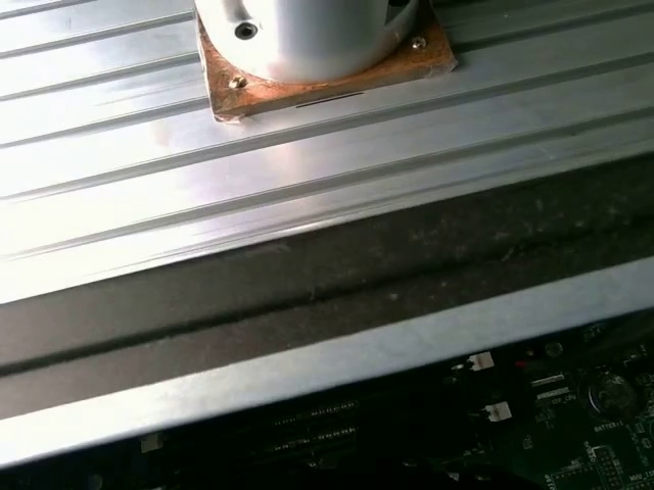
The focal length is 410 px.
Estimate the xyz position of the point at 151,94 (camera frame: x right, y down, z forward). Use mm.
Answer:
(-118, -105, 270)

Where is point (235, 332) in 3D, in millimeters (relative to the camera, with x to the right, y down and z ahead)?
(-11, 10, 47)

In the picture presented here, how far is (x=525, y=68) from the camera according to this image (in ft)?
0.864

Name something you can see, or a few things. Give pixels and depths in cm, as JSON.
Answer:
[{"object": "ribbed table", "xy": [257, 195], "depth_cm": 24.3}]

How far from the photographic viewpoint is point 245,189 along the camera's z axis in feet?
0.802

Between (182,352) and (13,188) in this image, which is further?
(13,188)

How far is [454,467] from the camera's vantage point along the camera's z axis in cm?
17.2

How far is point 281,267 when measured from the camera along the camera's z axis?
0.156 ft

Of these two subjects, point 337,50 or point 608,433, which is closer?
point 608,433

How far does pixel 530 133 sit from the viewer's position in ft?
0.816

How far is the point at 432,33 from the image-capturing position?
0.263 m

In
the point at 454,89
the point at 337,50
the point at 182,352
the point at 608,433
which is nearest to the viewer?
the point at 182,352

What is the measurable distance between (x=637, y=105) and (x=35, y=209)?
381 mm

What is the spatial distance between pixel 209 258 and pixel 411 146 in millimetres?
221

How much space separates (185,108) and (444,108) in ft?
0.551

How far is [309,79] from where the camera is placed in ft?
0.823

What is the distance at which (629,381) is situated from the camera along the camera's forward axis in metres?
0.177

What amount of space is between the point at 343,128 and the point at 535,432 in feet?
0.636
